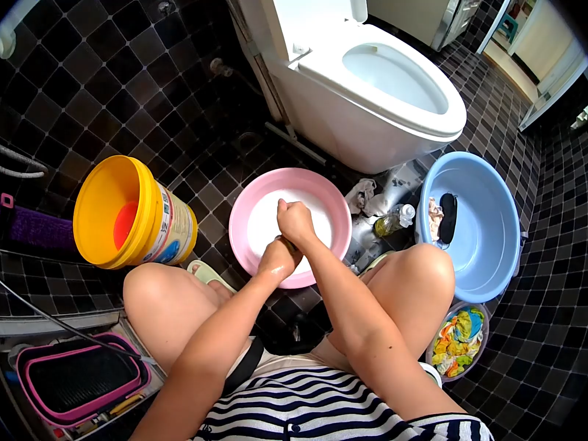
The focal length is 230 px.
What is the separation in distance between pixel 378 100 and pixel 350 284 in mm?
375

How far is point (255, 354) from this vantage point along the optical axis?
395 millimetres

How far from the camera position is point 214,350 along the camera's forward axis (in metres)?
0.28

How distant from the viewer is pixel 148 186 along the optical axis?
0.46m

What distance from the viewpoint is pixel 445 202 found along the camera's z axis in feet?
2.52

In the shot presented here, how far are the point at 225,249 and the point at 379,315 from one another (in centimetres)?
59.1

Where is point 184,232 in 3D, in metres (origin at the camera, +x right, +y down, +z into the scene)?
(-0.347, 0.037, 0.658)

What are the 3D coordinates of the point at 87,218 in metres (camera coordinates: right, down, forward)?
(-0.600, -0.008, 0.454)

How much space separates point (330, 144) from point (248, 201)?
32.6cm

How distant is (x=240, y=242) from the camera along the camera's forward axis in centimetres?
66.5

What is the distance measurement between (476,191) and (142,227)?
1189 millimetres

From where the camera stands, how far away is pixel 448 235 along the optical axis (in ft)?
2.40

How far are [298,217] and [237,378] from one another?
0.32 meters

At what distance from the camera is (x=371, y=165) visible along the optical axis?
2.369ft

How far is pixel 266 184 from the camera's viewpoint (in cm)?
67.0

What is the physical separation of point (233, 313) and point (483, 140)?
1390mm

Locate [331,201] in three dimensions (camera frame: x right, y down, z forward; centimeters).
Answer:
(10.9, -5.5, 66.1)

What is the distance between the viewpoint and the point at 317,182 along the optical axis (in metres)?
0.66
